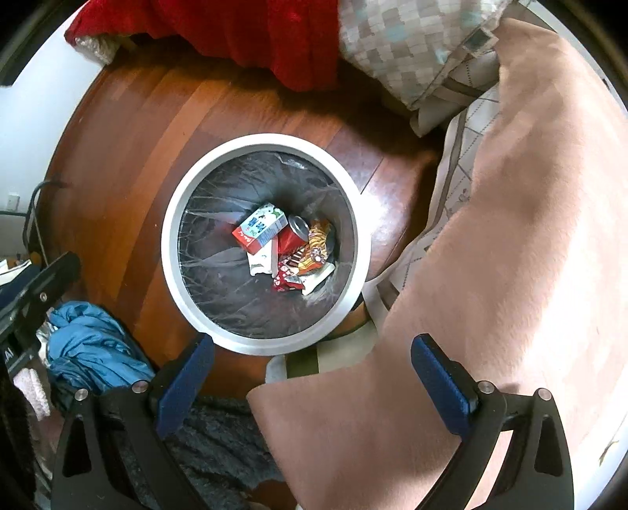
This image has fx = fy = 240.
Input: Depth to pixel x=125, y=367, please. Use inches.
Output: 18.2 in
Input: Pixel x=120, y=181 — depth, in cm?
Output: 58.7 cm
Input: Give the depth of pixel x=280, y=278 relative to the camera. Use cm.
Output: 44.9 cm
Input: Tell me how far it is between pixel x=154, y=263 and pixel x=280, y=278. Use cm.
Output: 40.2 cm
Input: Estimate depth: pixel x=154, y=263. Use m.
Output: 0.575 m
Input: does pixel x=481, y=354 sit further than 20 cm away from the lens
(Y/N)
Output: N
